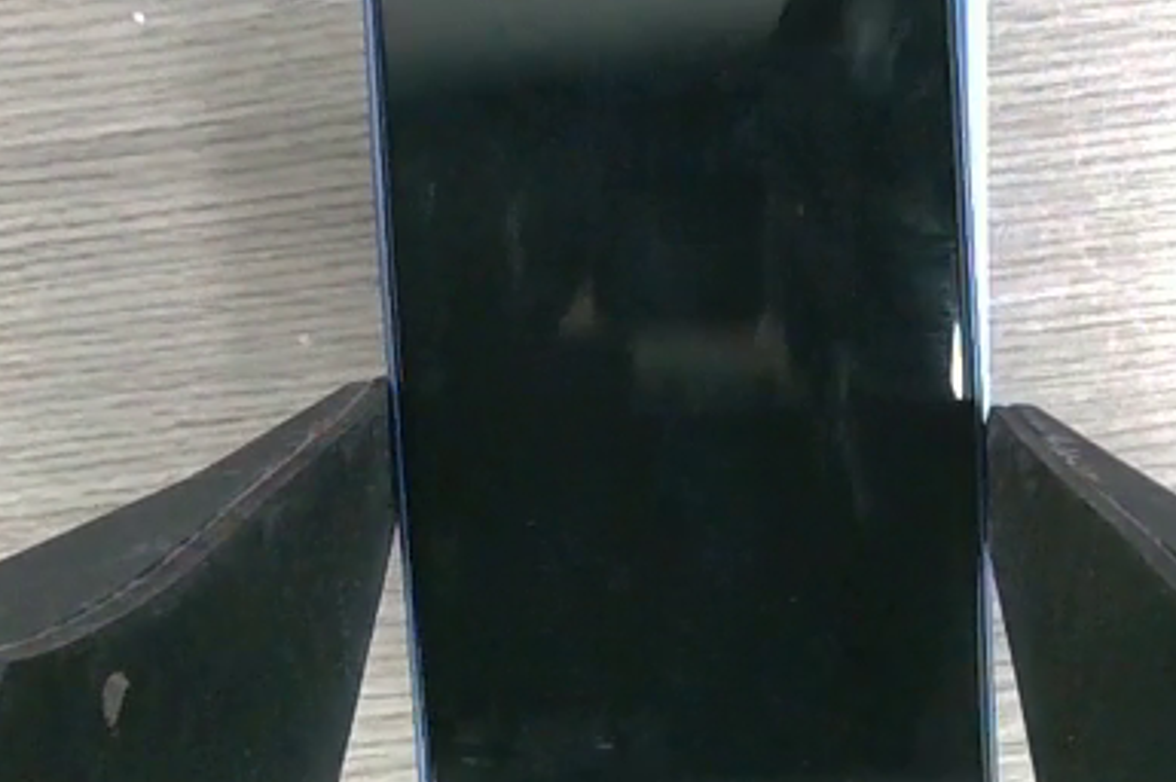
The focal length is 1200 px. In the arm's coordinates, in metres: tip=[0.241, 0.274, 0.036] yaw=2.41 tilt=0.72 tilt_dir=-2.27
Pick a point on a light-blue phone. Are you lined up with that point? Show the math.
Light-blue phone: pixel (679, 358)
Where the gripper would land if it went straight down: (687, 439)
Error right in the image ≈ -0.002 m
Error up in the image ≈ 0.011 m
Image right, in the arm's axes = (cos(yaw), sin(yaw)) = (cos(2.41), sin(2.41)) = (-0.744, 0.668)
Image up, in the arm's axes = (-sin(yaw), cos(yaw)) = (-0.668, -0.744)
Move = error right * image right + error up * image up = -0.002 * (-0.744, 0.668) + 0.011 * (-0.668, -0.744) = (-0.006, -0.010) m
Target = tip + move = (0.241, 0.274) + (-0.006, -0.010) = (0.235, 0.264) m
Length of the move = sqrt((-0.006)^2 + (-0.010)^2) = 0.012 m
Lined up (within 0.02 m)? 0.012 < 0.02, so yes
